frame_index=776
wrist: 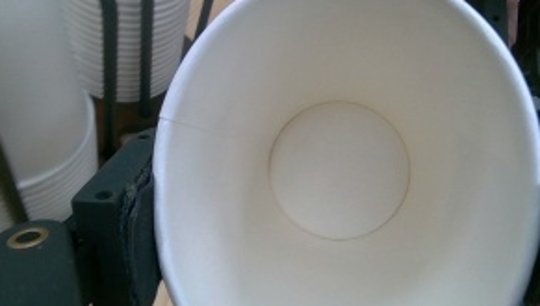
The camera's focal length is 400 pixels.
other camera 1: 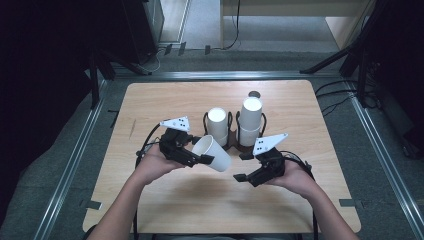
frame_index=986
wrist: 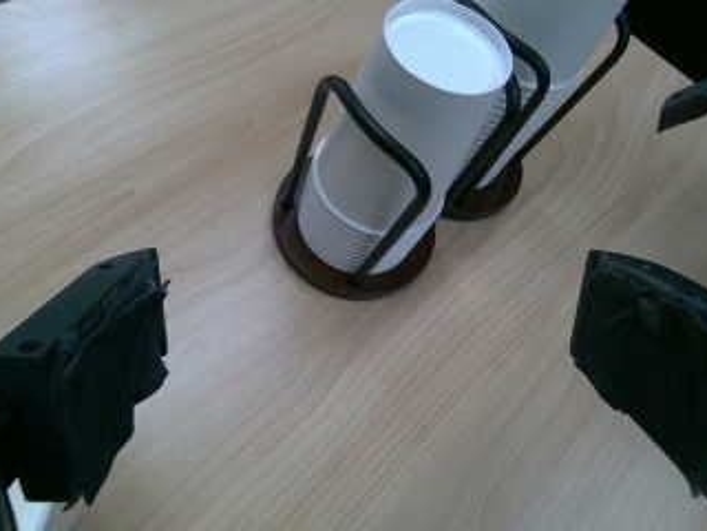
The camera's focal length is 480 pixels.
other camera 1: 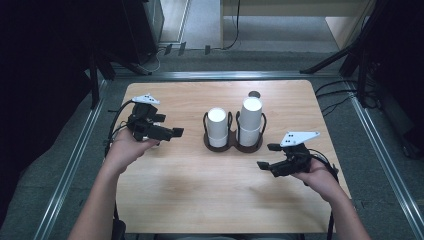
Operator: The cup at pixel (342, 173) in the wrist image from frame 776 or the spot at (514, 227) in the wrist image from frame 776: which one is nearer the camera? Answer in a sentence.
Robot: Between the cup at pixel (342, 173) in the wrist image from frame 776 and the spot at (514, 227) in the wrist image from frame 776, the lens is nearest to the spot at (514, 227) in the wrist image from frame 776.
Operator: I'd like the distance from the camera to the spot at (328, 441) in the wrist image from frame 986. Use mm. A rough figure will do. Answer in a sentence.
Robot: The spot at (328, 441) in the wrist image from frame 986 sits 258 millimetres from the camera.
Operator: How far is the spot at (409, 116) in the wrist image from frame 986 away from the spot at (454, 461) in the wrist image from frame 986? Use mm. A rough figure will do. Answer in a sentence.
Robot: A straight line from the spot at (409, 116) in the wrist image from frame 986 to the spot at (454, 461) in the wrist image from frame 986 would be 189 millimetres long.
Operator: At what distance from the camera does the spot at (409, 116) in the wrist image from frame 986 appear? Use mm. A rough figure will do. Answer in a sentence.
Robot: The picture puts the spot at (409, 116) in the wrist image from frame 986 at a depth of 190 millimetres.
